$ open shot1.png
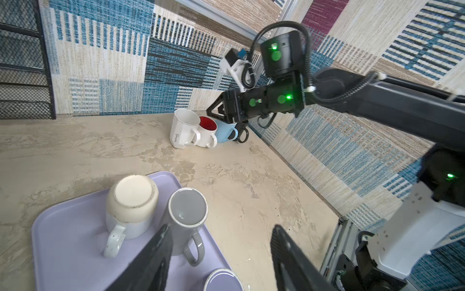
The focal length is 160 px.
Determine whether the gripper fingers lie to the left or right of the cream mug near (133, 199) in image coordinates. Right
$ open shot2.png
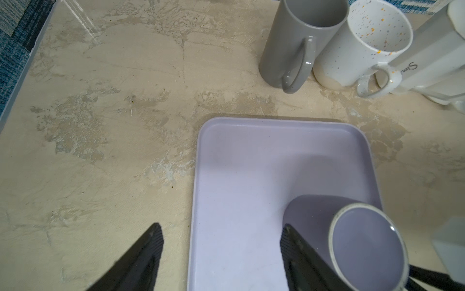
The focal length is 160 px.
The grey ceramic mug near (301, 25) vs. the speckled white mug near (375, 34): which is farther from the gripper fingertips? The speckled white mug
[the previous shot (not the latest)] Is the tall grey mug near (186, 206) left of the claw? Yes
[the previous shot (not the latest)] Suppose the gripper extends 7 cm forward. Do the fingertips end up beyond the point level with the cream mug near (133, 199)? No
